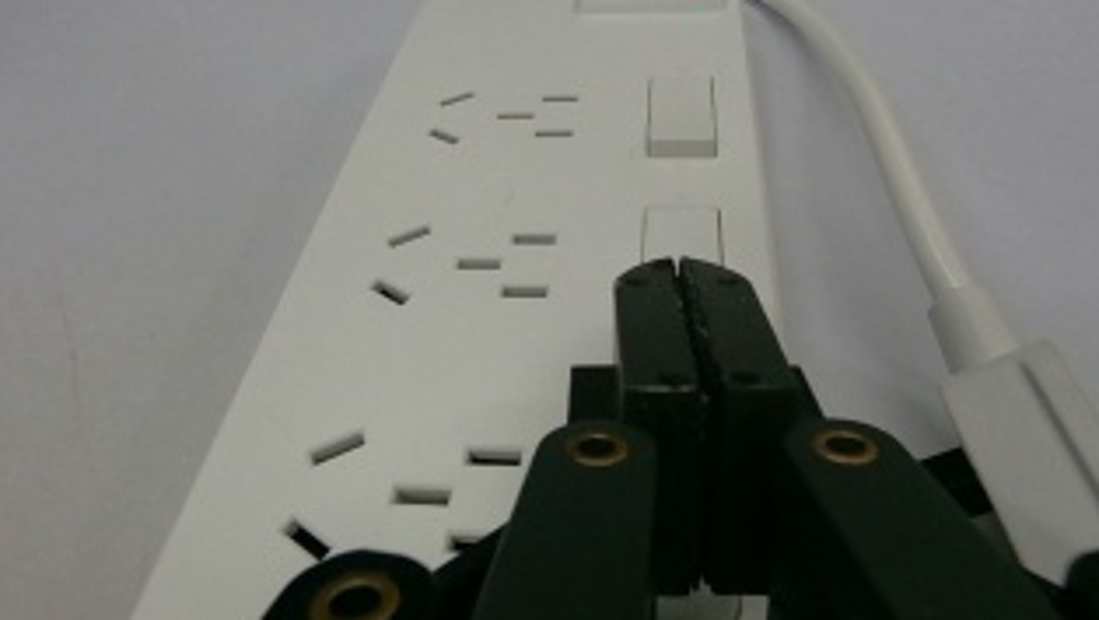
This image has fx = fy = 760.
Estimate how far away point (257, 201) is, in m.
0.187
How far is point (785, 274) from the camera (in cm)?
16.1
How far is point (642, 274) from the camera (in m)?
0.100
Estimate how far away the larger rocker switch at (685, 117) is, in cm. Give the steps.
Real span: about 1.3 cm
Opposite edges: (649, 117), (712, 117)
Span in the image = 712 - 649 = 63 px
Distance = focal length * real span / span in the image = 760 * 1.3 / 63 = 15.7 cm
